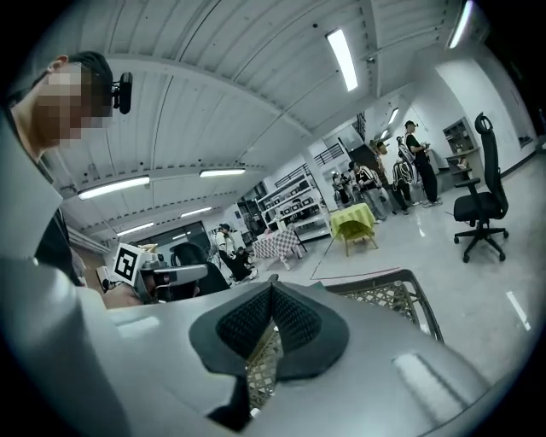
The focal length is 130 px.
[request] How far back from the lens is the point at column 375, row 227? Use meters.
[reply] 2.29m
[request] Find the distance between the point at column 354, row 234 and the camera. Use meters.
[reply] 1.95m
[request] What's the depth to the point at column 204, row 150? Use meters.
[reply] 2.19m
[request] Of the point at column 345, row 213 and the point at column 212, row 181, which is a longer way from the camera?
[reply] The point at column 212, row 181
